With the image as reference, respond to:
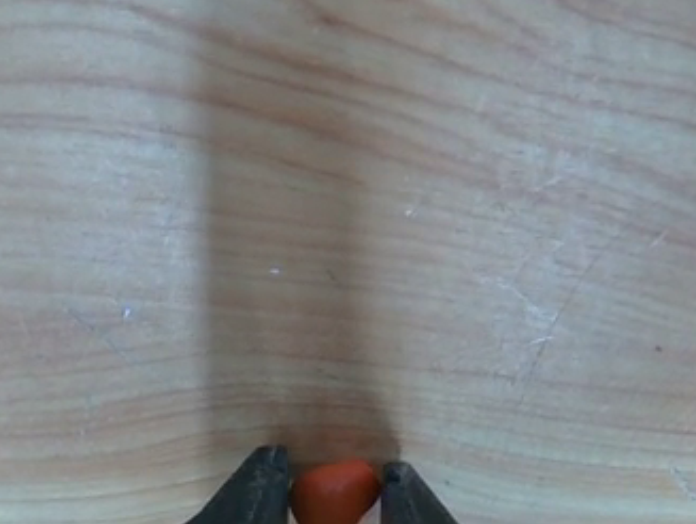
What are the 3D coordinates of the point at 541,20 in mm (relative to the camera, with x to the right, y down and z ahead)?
(27, -33, 122)

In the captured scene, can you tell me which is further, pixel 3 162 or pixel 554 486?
pixel 554 486

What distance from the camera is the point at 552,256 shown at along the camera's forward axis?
13.5 centimetres

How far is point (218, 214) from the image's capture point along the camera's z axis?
13.0cm

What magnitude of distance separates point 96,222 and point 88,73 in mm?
22

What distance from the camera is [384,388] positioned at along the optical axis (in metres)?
0.14

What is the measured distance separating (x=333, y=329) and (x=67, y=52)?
0.06 meters

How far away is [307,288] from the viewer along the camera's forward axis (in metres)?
0.14

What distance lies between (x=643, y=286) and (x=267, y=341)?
2.46 inches

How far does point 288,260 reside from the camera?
133mm

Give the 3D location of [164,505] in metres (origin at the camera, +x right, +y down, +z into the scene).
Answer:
(-0.034, 0.045, 0.150)

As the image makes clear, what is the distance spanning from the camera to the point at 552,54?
123 mm

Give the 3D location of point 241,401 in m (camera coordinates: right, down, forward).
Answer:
(-0.018, 0.024, 0.142)

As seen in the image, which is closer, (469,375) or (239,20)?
(239,20)

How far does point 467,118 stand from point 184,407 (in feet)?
0.22

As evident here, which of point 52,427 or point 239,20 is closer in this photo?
point 239,20

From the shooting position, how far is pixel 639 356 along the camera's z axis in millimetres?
142

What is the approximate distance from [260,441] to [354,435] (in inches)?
0.66

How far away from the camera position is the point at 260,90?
0.405 ft

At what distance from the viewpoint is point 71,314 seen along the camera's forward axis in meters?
0.14
